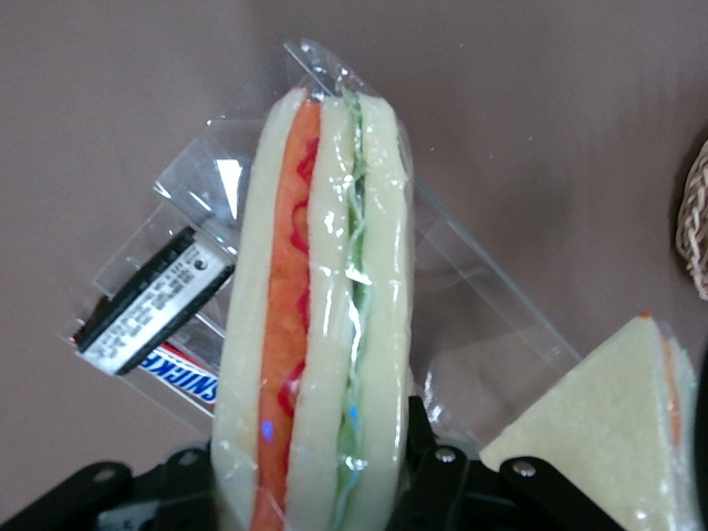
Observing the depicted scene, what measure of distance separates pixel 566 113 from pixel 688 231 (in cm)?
13.9

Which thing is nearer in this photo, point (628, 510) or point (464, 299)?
point (628, 510)

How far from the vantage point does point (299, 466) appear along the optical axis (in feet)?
0.342

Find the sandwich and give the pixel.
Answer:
(314, 331)

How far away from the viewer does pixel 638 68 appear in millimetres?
323

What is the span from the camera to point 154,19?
0.911 ft

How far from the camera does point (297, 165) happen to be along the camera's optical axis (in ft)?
0.450

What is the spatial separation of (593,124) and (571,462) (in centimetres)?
26.5

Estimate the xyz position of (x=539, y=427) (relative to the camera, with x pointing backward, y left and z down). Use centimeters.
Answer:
(-19.8, -8.4, 7.6)

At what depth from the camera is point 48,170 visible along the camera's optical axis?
11.63 inches

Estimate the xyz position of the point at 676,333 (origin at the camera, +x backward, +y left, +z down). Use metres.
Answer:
(-0.398, -0.300, 0.064)

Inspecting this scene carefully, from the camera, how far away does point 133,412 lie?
354mm

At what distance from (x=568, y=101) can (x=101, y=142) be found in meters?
0.344

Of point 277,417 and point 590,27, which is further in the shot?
point 590,27

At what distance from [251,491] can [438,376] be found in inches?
11.48

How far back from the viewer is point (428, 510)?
0.078m

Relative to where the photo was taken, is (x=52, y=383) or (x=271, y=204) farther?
(x=52, y=383)

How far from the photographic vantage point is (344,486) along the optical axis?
10.6cm
